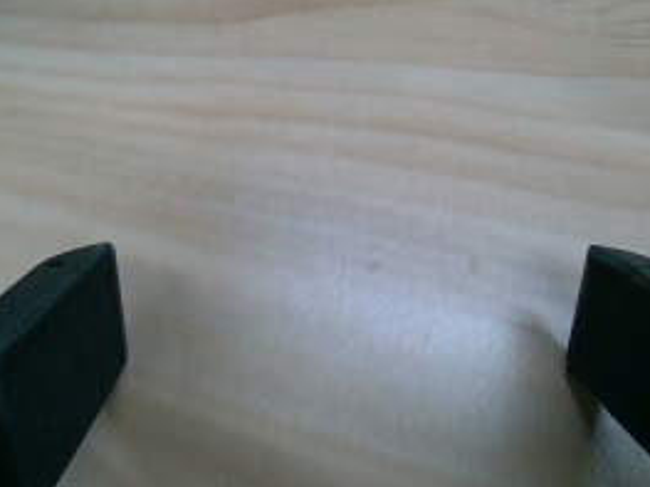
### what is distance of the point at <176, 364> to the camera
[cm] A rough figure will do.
11 centimetres

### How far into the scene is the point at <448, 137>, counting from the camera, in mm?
137 millimetres

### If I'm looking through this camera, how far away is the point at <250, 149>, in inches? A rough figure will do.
5 inches

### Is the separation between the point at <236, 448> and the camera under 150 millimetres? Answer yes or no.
Yes

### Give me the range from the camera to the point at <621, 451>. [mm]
96 millimetres

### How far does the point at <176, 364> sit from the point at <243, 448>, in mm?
22 millimetres

